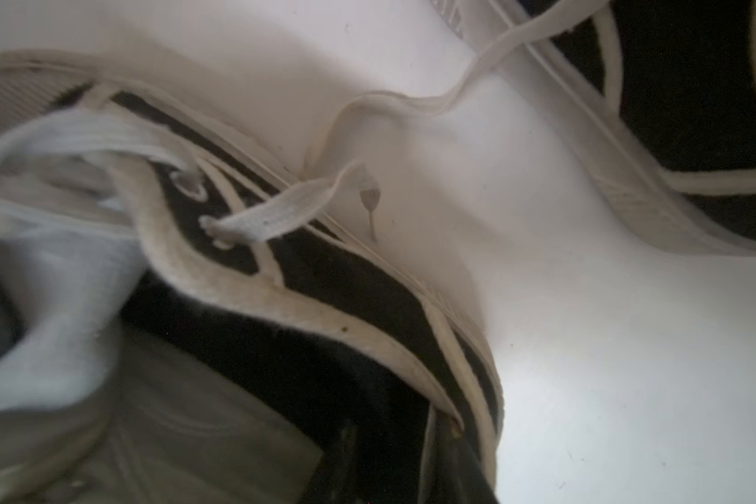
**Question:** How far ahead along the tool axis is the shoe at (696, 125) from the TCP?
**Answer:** Around 3.3 cm.

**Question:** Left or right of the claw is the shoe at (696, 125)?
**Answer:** Right.

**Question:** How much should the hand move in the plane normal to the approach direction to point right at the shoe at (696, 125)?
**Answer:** Right: 8.8 cm; up: 8.3 cm.

